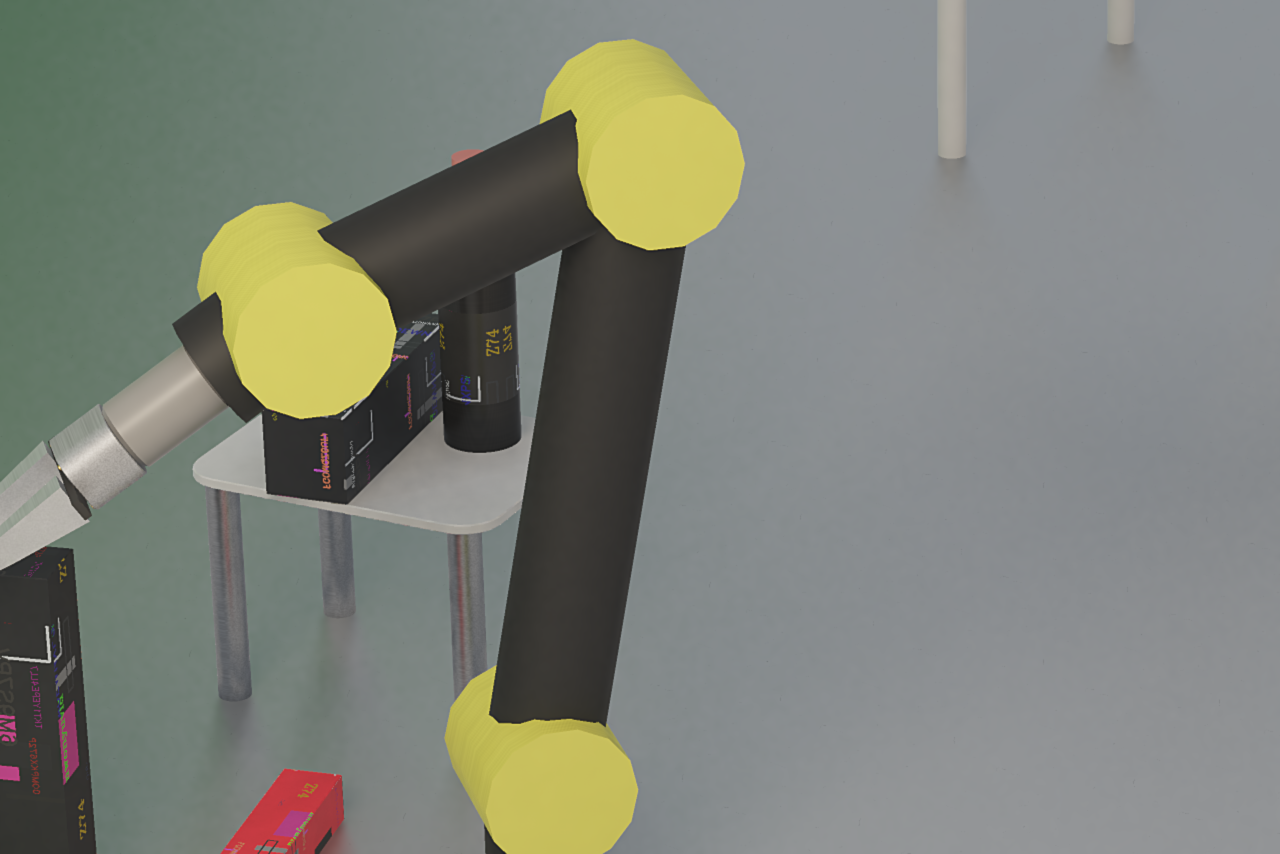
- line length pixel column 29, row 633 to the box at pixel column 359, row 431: 0.45 m
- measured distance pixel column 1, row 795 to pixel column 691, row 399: 1.12 m
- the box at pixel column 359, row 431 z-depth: 3.80 m
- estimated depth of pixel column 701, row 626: 4.04 m
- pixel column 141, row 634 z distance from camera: 4.05 m
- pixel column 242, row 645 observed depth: 3.92 m
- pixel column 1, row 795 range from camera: 3.49 m
